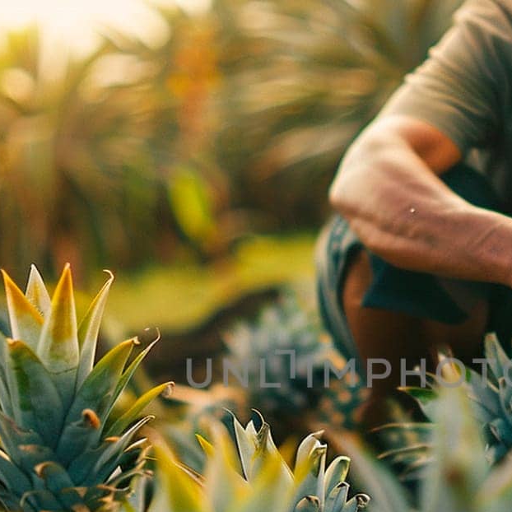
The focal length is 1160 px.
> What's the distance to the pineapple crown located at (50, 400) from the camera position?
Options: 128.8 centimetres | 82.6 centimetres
82.6 centimetres
